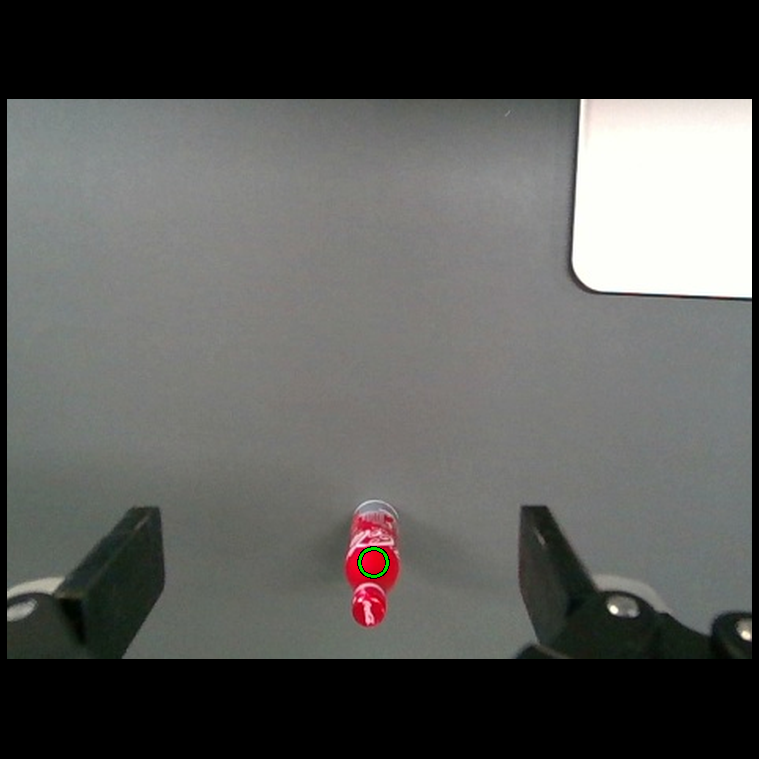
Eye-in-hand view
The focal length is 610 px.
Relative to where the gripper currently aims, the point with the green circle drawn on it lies 9 millimetres to the right and 231 millimetres down.
